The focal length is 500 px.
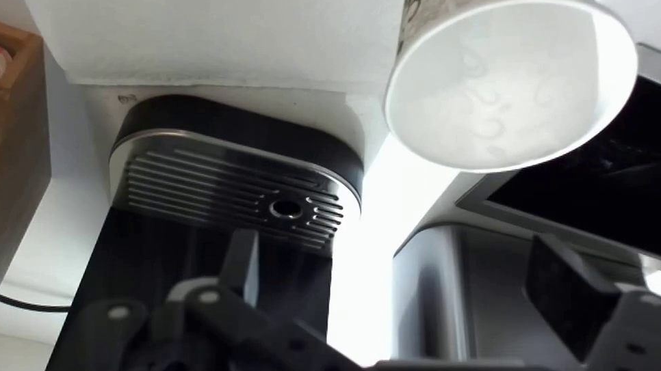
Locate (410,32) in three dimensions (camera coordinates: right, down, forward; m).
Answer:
(0.029, -0.056, 0.187)

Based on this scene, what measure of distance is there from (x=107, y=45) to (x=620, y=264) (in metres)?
0.494

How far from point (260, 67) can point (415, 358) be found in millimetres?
275

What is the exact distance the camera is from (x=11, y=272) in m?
0.625

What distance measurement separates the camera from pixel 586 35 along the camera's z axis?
18.9 centimetres

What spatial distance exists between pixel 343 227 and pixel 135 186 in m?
0.169

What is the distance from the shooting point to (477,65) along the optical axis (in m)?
0.233

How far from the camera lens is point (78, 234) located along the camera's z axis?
0.532 metres

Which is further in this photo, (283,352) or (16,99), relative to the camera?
(16,99)

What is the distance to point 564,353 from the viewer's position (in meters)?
0.432

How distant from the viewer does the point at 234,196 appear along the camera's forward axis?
389mm

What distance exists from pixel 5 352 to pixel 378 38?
854 mm

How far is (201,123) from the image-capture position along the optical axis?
0.345m

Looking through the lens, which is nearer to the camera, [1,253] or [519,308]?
[1,253]

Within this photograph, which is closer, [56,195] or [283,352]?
[283,352]

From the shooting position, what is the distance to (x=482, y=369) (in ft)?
0.317

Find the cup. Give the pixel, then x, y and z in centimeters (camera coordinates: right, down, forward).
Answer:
[512,85], at (8.0, -4.4, 22.9)

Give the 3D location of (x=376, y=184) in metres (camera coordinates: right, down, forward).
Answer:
(0.039, 0.000, 0.427)
